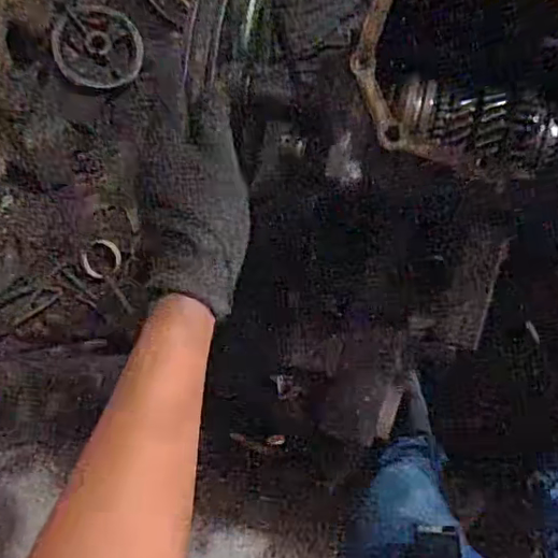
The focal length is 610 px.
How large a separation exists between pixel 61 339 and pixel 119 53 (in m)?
0.60

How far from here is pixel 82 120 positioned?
125.9 centimetres

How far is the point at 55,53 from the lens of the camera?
1180mm

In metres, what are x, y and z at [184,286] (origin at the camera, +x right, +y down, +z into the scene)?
(-0.059, 0.005, 0.377)

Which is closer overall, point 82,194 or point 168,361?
point 168,361

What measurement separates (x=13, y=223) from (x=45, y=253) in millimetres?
87

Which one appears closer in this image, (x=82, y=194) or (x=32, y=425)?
(x=32, y=425)

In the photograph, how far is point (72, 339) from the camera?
4.247 ft

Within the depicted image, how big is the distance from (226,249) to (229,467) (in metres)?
0.82

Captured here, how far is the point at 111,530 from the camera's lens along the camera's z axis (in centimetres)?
28.3

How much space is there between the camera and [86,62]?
1203 mm

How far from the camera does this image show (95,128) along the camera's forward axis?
1.27m

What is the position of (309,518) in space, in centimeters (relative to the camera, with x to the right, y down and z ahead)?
(5.6, 44.7, 112.7)

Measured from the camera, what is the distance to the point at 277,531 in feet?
3.59

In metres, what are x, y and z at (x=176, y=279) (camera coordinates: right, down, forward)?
(-0.064, 0.000, 0.378)

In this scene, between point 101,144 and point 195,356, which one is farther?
point 101,144

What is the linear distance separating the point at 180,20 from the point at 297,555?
3.454 feet

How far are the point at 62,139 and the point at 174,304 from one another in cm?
101.7

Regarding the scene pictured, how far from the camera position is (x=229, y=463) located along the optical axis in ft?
3.69

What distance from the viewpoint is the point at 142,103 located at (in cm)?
125.9

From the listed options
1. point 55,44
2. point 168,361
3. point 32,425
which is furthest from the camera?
point 55,44

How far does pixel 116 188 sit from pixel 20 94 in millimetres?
259

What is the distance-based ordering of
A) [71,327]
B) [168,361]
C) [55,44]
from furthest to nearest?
[71,327], [55,44], [168,361]
